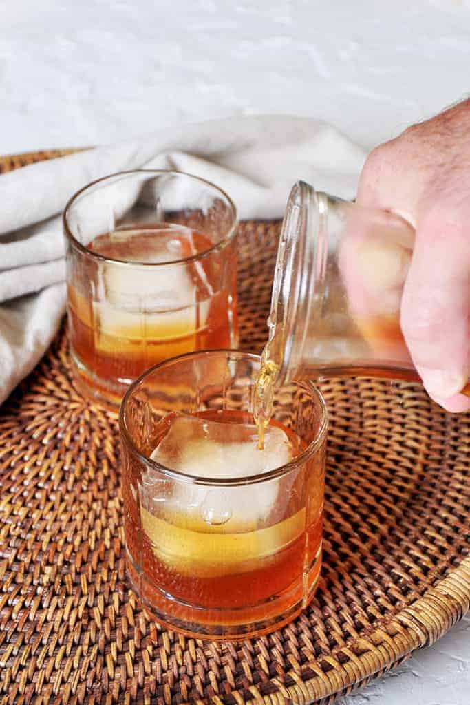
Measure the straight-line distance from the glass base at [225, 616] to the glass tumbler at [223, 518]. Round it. ~5 cm
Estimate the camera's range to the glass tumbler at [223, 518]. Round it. The depth is 68 cm.
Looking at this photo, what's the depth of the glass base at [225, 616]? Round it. 70 cm, roughly.
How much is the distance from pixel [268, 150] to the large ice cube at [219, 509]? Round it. Looks like 39 cm.
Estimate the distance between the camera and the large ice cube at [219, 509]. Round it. That's 68 cm.
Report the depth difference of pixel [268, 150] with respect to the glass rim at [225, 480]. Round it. Depth difference is 35 cm.
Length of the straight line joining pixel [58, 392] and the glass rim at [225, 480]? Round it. Around 23 cm, point to point.
